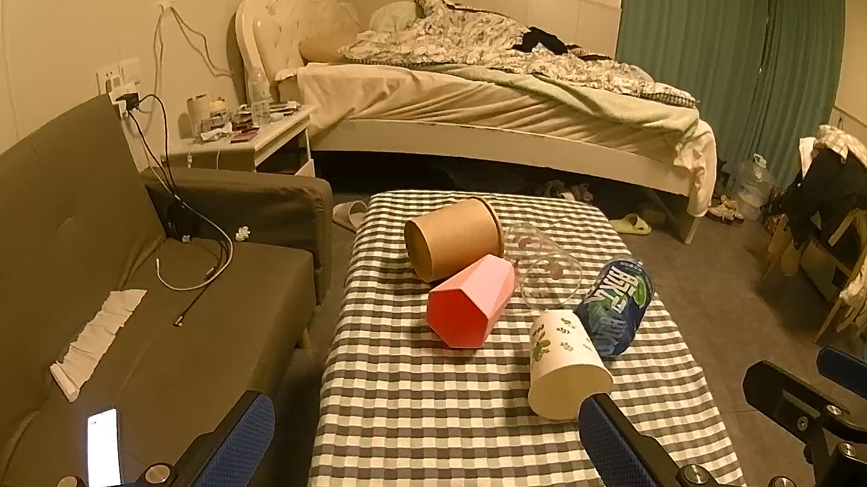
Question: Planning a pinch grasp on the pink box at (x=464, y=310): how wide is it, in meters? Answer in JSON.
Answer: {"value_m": 0.06}

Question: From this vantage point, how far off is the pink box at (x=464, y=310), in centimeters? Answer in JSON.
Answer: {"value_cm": 33}

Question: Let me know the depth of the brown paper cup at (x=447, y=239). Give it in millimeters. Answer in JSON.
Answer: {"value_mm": 388}

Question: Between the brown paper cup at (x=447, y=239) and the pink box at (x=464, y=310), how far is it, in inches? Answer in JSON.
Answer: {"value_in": 4}

